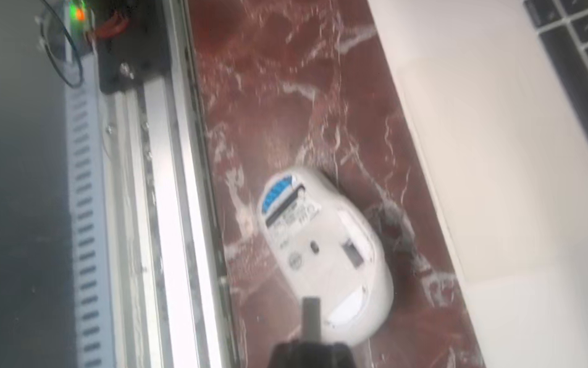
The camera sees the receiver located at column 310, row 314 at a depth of 10.8 cm.
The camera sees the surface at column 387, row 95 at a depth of 29.0 cm.
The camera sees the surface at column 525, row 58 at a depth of 25.1 cm.
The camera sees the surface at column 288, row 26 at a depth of 32.9 cm.
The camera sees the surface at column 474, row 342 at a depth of 25.3 cm.
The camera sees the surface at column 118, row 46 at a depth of 38.2 cm.
